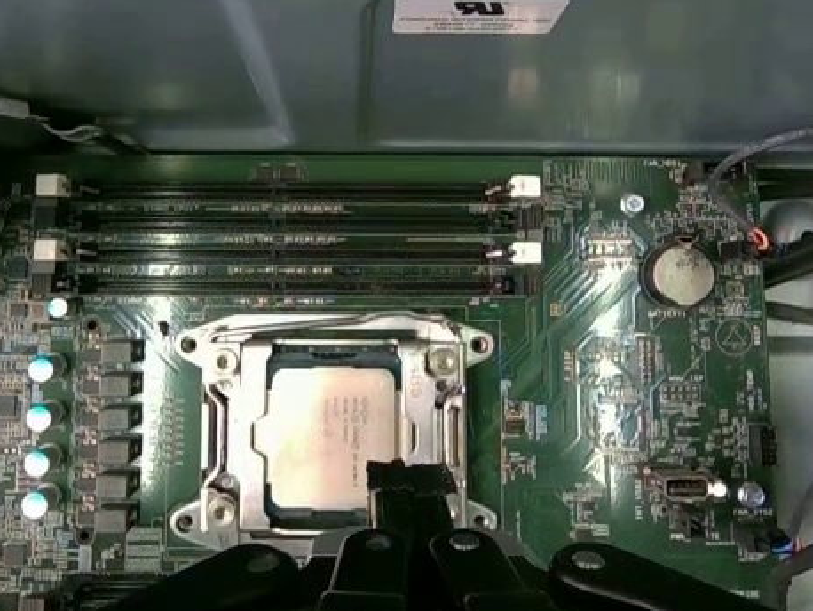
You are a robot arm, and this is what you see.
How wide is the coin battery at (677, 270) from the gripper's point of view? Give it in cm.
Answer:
2.3 cm
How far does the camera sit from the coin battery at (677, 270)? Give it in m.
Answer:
0.226 m
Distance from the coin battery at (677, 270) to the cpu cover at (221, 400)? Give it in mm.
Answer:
152 mm
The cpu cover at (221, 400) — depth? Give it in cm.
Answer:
22.1 cm
